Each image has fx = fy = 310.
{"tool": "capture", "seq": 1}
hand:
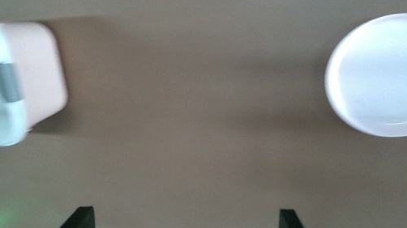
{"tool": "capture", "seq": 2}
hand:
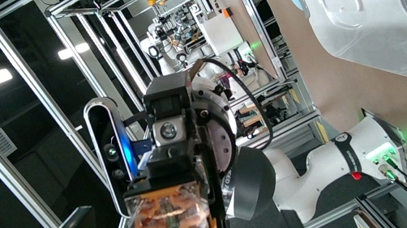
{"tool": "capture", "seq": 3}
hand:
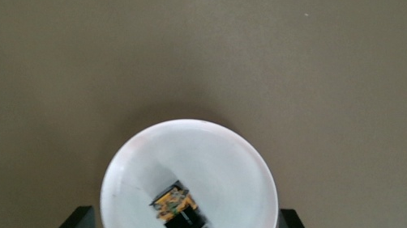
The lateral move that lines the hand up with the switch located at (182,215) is 15 mm to the left.
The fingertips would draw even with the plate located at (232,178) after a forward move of 167 mm.
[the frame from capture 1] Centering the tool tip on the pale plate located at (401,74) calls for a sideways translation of 298 mm to the right.
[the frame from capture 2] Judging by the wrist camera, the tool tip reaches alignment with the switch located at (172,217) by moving down.
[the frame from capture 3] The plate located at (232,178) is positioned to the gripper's right.
